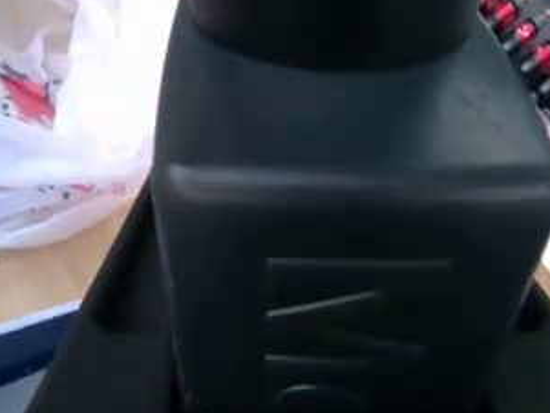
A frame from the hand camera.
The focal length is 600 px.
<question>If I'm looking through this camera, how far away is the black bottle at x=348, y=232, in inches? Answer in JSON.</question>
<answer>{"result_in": 2.1}</answer>
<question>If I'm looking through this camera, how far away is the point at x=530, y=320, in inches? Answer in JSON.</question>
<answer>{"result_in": 3.4}</answer>
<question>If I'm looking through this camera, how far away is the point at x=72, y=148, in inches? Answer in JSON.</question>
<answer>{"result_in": 10.7}</answer>
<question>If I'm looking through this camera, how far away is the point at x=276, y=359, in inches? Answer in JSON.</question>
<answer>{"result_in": 2.5}</answer>
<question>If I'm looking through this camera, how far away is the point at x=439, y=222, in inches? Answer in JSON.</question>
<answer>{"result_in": 2.0}</answer>
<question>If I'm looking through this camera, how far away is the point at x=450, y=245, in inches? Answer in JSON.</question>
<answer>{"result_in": 2.1}</answer>
